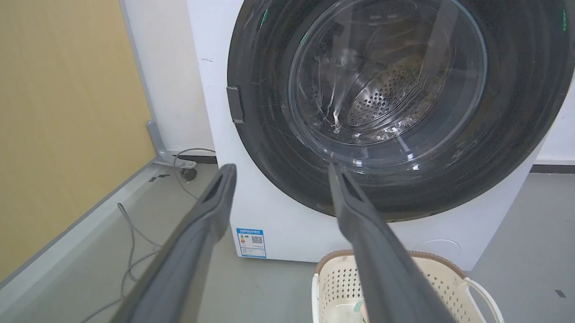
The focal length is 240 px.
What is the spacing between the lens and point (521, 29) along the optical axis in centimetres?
28.5

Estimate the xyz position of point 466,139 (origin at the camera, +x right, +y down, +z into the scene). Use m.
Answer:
(0.295, -0.037, 0.378)

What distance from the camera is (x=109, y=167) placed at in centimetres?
87.4

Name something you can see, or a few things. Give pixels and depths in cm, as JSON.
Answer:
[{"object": "door", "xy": [523, 110], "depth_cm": 32.7}]

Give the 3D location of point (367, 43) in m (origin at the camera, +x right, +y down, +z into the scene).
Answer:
(0.134, -0.199, 0.386)

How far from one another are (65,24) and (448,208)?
1.130 meters

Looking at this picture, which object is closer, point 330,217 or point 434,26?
point 434,26

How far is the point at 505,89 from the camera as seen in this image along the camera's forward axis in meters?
0.325

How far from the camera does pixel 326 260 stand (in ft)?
1.611

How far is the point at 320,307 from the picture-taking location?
1.588 ft

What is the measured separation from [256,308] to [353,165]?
41.9 cm

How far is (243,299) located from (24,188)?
2.200 ft

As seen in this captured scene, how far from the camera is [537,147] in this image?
0.391 metres

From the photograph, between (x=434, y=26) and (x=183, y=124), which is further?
(x=183, y=124)

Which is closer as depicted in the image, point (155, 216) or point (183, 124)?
point (155, 216)

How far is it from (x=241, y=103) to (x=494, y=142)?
0.413 metres

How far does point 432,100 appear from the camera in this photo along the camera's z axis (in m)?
0.422

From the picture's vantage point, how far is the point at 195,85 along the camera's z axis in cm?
100.4
